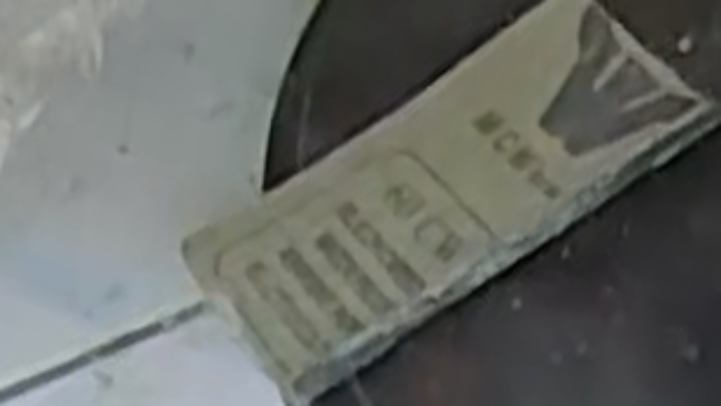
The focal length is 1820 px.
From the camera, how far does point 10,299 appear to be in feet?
1.723

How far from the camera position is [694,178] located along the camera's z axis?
480mm

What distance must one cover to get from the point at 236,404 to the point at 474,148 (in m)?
0.095

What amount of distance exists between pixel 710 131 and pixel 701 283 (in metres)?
0.045

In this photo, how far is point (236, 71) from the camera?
595mm

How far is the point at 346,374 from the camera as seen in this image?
459mm

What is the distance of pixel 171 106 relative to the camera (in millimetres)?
585

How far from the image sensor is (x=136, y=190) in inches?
22.00

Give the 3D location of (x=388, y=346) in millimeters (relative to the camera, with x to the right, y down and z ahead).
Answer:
(7, 36, 463)

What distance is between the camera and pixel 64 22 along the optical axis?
45.0 cm

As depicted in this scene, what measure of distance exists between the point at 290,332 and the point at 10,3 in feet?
0.367

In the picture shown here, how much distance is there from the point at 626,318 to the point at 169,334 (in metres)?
0.130

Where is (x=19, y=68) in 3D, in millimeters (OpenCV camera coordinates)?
(-84, -33, 449)

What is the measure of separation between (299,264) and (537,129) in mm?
75

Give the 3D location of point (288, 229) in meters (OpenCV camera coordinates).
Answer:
(-0.020, 0.007, 0.498)

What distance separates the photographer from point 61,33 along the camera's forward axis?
452 millimetres

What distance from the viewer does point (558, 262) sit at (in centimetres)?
47.2
